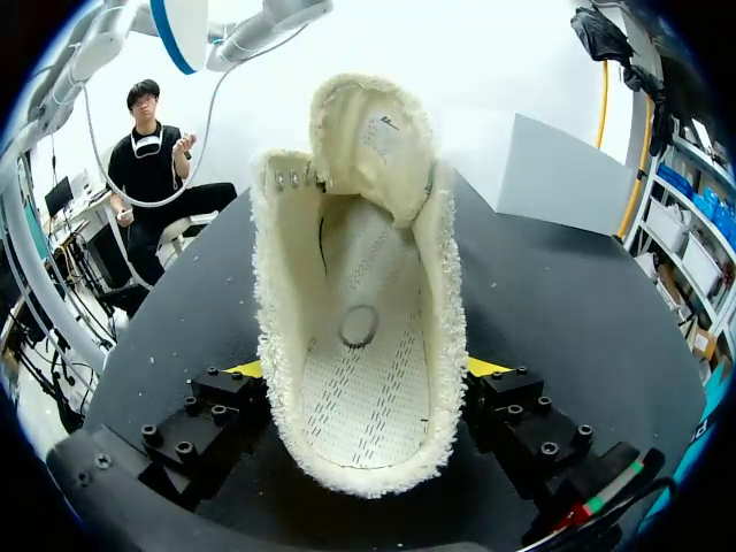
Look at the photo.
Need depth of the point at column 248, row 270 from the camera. roughly 189 millimetres
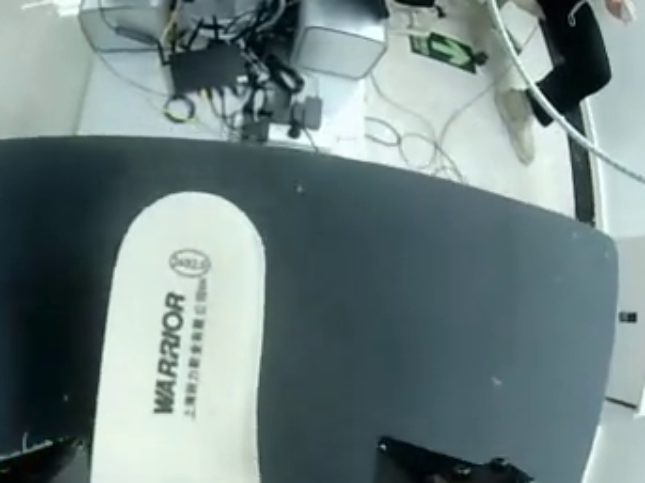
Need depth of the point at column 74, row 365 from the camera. roughly 292 millimetres
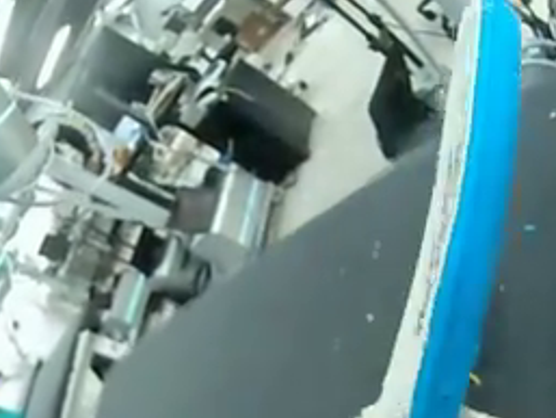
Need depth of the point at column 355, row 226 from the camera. roughly 290 millimetres
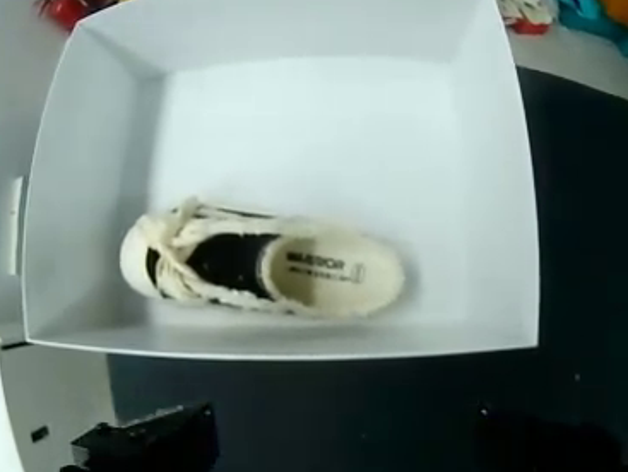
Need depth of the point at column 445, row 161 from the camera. roughly 346 millimetres
